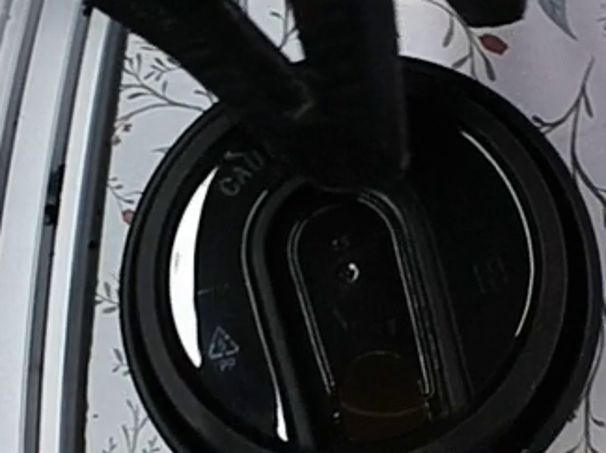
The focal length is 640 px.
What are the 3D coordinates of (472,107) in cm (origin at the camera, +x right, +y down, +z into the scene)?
(3.3, -2.3, 11.8)

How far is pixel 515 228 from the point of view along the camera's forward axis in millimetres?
112

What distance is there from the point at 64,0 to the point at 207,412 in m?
0.24

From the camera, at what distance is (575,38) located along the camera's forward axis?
22.6 cm

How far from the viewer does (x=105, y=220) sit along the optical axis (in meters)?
0.24

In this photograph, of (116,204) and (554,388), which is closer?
(554,388)

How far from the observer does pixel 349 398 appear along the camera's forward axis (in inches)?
4.29

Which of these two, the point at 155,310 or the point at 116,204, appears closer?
the point at 155,310

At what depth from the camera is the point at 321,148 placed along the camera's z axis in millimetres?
91

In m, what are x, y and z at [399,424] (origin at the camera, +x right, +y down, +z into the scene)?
(0.017, 0.035, 0.107)

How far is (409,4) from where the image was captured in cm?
24.1

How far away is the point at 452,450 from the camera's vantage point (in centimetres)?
10.1

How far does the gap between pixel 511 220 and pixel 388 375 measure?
0.117 ft

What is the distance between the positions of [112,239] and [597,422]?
190 mm

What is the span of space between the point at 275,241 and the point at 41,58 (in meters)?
0.20

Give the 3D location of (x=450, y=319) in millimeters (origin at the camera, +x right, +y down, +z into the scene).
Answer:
(26, 17, 110)

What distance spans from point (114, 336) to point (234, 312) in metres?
0.13

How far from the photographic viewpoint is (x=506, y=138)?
11.5cm

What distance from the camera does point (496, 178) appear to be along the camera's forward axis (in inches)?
4.50
